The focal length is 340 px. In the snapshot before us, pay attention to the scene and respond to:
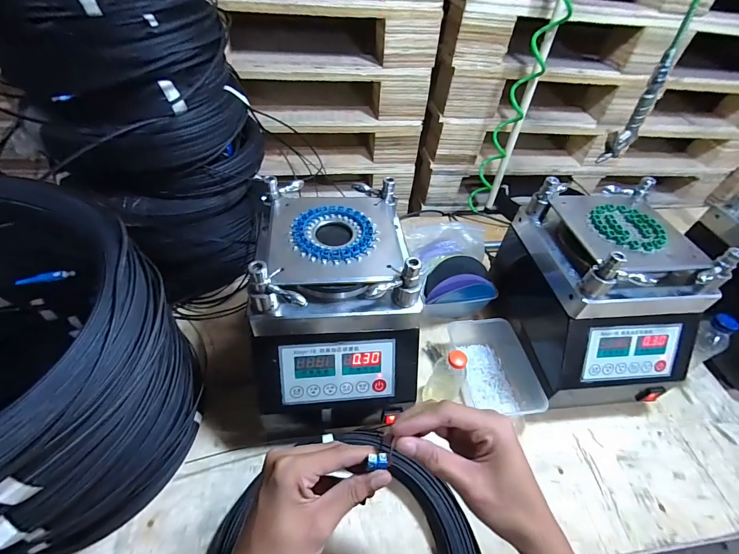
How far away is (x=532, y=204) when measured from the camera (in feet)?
1.91

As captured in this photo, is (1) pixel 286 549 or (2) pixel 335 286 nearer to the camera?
(1) pixel 286 549

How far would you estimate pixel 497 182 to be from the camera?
0.94 m

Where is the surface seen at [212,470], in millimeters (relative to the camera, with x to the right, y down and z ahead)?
(-232, 287, 505)

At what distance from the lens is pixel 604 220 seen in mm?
518

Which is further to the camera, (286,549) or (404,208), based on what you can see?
(404,208)

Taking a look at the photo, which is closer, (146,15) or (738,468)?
(146,15)

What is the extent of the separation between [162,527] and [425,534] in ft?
1.14

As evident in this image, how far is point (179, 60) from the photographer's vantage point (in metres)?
0.49

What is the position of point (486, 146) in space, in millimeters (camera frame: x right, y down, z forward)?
(357, -397, 1039)

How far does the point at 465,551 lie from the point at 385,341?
0.893 feet

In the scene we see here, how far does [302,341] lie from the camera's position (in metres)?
0.44

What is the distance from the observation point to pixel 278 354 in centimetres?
43.6

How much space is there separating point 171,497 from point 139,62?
60.0 cm

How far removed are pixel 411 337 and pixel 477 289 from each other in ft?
0.81

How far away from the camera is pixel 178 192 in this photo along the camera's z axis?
22.88 inches

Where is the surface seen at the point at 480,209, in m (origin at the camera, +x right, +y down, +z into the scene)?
(0.338, -0.204, 1.034)

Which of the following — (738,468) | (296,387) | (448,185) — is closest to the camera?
(296,387)

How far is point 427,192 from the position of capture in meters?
1.03

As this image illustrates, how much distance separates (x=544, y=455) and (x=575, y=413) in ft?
0.35

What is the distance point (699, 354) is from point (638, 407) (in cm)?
14.3

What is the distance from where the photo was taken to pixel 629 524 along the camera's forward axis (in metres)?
0.49

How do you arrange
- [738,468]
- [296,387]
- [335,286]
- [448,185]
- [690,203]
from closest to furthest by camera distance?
[335,286] → [296,387] → [738,468] → [448,185] → [690,203]
